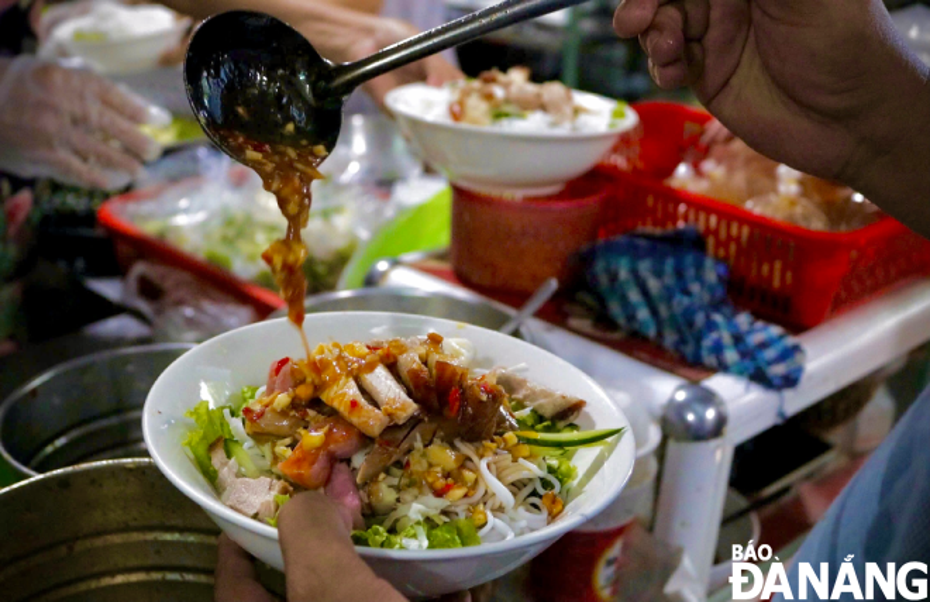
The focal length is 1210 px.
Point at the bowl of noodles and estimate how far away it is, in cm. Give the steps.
Location: (392, 439)
Endpoints: (147, 413), (629, 468)
Size in pixels = √((629 - 147)² + (468 - 413)²) = 485 px
Physical size ≈ 23.4 cm
Distance from the camera = focal length × physical size / size in pixels = 1210 × 23.4 / 485 = 58.4 cm
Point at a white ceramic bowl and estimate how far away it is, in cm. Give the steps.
Location: (500, 145)
Endpoints: (402, 131), (602, 157)
Size in pixels = √((602 - 402)² + (157 - 131)²) = 202 px
Physical size ≈ 13.6 cm
Distance from the camera = focal length × physical size / size in pixels = 1210 × 13.6 / 202 = 81.5 cm
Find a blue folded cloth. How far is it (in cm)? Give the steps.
Location: (688, 306)
Endpoints: (589, 247), (798, 377)
Size in pixels = √((798 - 589)² + (377 - 247)²) = 246 px
Physical size ≈ 16.1 cm
Distance from the camera = focal length × physical size / size in pixels = 1210 × 16.1 / 246 = 79.2 cm
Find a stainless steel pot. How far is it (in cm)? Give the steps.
Location: (414, 306)
Endpoints: (276, 312), (530, 329)
Size in pixels = √((530 - 276)² + (329 - 312)²) = 255 px
Physical size ≈ 16.3 cm
Distance from the camera = focal length × physical size / size in pixels = 1210 × 16.3 / 255 = 77.3 cm
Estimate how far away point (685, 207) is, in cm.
85.1
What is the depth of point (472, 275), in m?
0.862
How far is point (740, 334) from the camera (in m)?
0.761
